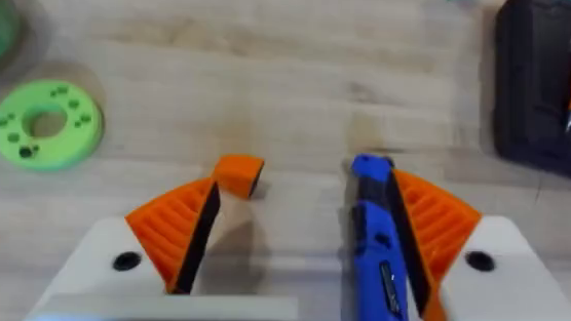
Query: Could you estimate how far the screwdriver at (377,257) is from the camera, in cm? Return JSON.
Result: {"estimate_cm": 33.9}
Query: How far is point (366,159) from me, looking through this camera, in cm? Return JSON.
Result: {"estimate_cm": 38.3}
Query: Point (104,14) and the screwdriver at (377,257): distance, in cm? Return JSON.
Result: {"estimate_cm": 38.6}
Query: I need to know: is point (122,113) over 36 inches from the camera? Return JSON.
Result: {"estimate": false}
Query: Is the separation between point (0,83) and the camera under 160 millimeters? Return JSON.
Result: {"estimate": false}
